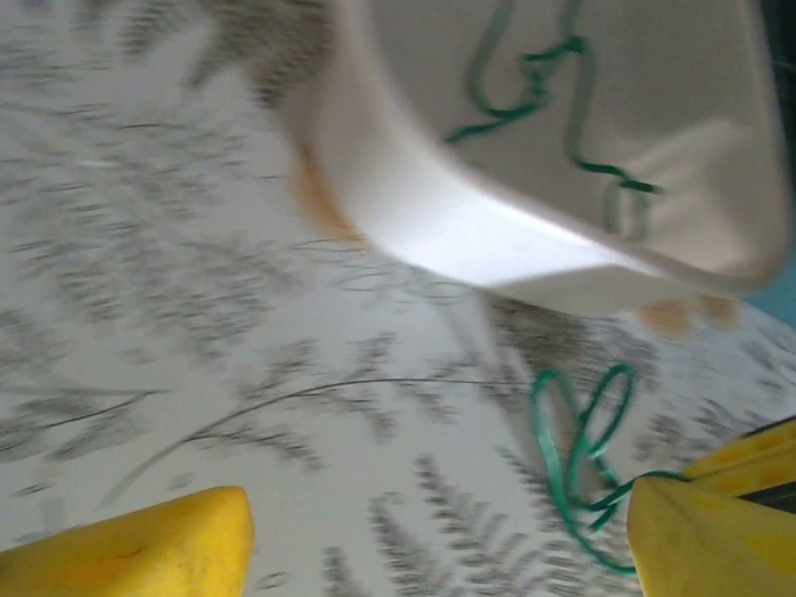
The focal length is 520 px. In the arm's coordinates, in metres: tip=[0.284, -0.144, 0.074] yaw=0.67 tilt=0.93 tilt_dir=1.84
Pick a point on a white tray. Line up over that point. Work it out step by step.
White tray: pixel (439, 226)
Spot straight below the gripper: (338, 515)
Gap right in the picture ≈ 0.009 m
Gap up in the picture ≈ 0.072 m
Picture right, in the arm's axes = (cos(yaw), sin(yaw)) = (cos(0.67), sin(0.67)) = (0.784, 0.621)
Picture up, in the arm's axes = (-sin(yaw), cos(yaw)) = (-0.621, 0.784)
Move = gap right · picture right + gap up · picture up = 0.009 · (0.784, 0.621) + 0.072 · (-0.621, 0.784) = (-0.038, 0.062) m
Goal = tip + move = (0.284, -0.144) + (-0.038, 0.062) = (0.246, -0.082) m
Length of the move = √((-0.038)² + 0.062²) = 0.073 m
Already lined up (within 0.02 m)? 0.073 ≥ 0.02, so no
